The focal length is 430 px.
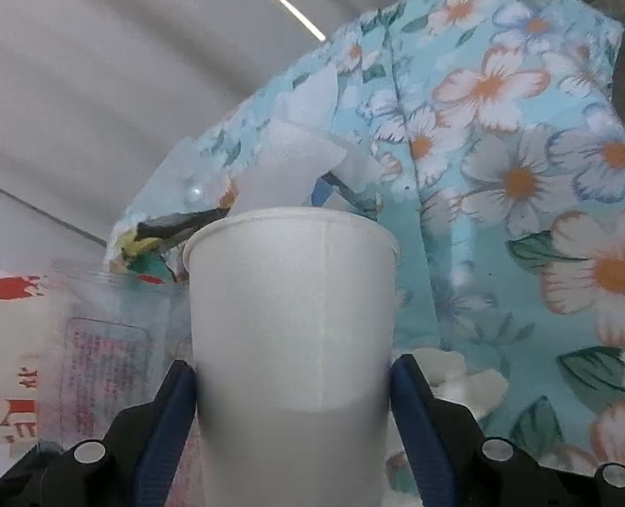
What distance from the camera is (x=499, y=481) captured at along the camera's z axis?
70mm

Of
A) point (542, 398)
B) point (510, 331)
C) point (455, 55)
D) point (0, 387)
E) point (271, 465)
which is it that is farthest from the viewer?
point (455, 55)

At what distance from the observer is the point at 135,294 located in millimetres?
180

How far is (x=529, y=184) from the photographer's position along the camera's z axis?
0.203 metres

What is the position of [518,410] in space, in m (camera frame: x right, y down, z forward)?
(0.088, 0.065, 0.160)

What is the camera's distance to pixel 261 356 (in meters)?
0.112

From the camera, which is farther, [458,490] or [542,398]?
[542,398]

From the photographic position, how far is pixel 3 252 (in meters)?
1.187

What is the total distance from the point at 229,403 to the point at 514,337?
0.130 m

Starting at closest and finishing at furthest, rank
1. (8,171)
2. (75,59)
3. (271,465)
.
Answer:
1. (271,465)
2. (75,59)
3. (8,171)

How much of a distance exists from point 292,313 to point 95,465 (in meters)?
0.061

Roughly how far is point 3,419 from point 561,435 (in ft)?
0.996

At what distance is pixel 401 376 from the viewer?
11.5cm

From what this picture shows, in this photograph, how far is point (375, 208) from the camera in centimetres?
26.3

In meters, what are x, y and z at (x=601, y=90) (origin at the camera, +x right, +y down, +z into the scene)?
(0.177, -0.100, 0.207)

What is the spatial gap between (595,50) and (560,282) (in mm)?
367

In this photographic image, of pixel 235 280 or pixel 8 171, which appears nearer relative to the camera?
pixel 235 280

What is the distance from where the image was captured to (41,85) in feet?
3.340

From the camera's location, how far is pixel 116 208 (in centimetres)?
142.1

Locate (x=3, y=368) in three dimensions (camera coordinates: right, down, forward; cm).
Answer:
(-21.3, 7.9, 23.6)

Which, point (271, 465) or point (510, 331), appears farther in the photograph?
point (510, 331)

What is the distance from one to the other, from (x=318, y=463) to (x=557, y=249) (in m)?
0.146

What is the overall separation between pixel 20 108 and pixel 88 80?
0.829ft
